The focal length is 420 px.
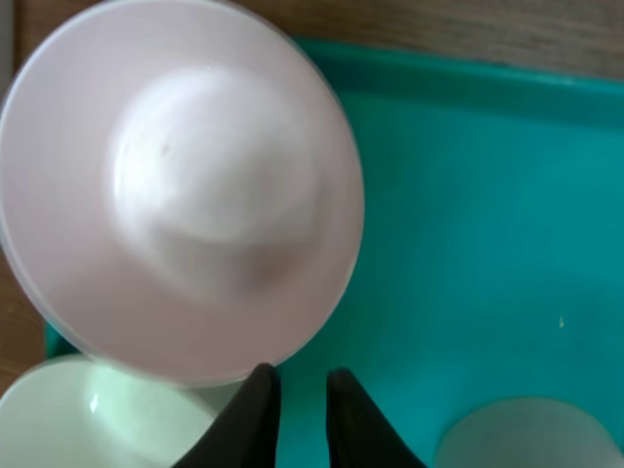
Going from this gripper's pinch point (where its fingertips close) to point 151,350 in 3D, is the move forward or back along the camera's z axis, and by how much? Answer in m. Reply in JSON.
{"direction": "forward", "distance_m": 0.055}

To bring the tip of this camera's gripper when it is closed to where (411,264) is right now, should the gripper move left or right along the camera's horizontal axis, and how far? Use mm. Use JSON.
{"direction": "right", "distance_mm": 43}

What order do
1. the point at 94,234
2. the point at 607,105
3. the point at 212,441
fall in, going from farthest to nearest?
1. the point at 94,234
2. the point at 607,105
3. the point at 212,441

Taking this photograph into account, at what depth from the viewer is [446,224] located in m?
0.167

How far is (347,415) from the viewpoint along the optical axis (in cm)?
6.9

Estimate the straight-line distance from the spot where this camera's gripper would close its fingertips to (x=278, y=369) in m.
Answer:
0.102

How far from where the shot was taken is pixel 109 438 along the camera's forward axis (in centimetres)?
20.3

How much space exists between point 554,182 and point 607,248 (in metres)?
0.033

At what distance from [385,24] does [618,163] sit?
0.098 meters

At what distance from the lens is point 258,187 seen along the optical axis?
0.554ft

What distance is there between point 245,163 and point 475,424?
0.475 ft

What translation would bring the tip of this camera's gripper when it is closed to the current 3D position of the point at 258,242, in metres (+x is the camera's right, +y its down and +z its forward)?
(-0.019, -0.031, 0.078)

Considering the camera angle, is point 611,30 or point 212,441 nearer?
point 212,441

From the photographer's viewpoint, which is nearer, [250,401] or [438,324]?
[250,401]

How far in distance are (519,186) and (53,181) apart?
17.2cm

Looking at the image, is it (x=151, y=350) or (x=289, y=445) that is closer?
(x=151, y=350)

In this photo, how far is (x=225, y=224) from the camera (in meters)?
0.174

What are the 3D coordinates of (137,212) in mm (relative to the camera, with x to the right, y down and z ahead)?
(-74, -9, 177)

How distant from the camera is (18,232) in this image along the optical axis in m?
0.141

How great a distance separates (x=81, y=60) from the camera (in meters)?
0.139

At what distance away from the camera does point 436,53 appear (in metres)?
0.154

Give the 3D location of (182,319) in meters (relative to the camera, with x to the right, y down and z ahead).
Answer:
(-0.051, 0.033, 0.165)

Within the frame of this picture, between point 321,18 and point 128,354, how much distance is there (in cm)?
14.0

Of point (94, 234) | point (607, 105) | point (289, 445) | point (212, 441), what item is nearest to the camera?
point (212, 441)

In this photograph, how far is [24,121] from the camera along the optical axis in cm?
13.8

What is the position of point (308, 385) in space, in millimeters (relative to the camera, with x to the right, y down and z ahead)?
(-2, 69, 192)

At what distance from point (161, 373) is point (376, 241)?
9.4cm
